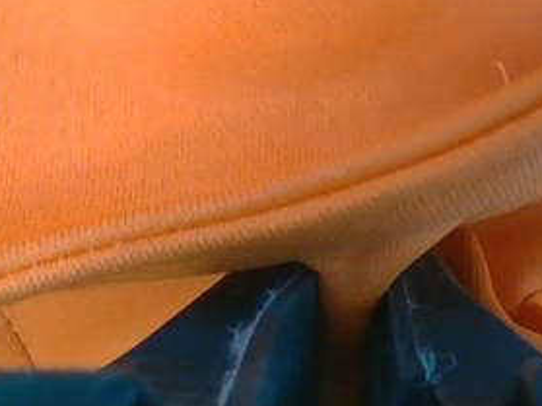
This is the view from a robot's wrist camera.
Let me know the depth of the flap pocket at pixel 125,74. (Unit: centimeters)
11.3 cm.
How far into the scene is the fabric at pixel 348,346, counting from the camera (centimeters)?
11.3 cm.
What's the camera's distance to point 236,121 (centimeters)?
11.1 cm.
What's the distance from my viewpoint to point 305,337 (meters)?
0.102 m.
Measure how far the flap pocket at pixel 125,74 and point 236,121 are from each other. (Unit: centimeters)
1.6 cm.
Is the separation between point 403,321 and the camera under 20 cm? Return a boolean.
True
